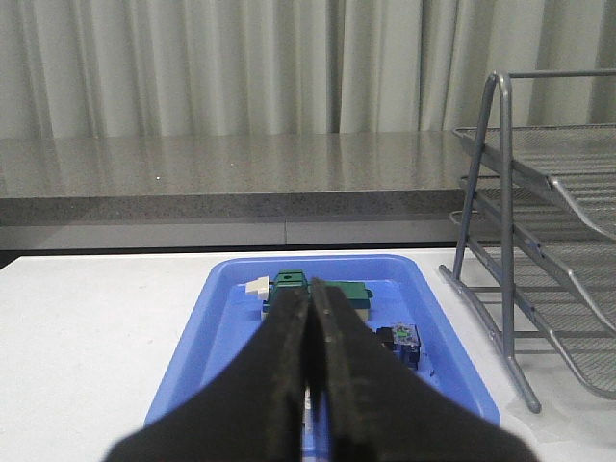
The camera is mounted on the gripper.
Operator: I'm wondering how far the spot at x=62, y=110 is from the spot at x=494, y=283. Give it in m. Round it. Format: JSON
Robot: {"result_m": 1.12}
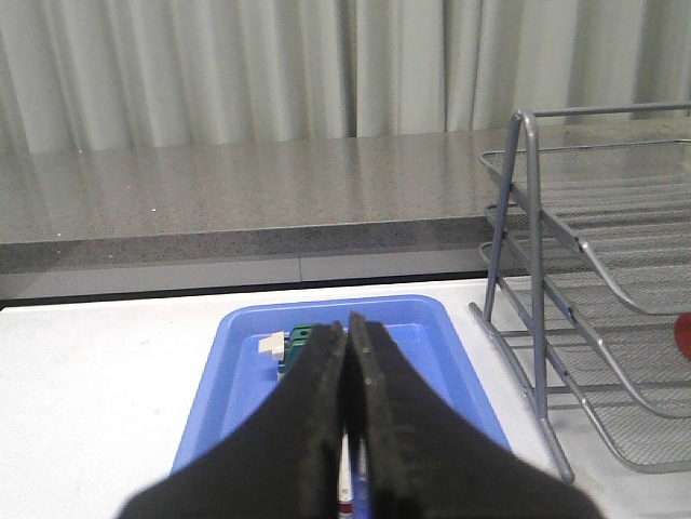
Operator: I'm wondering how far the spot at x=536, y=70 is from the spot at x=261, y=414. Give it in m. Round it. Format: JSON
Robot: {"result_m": 1.27}
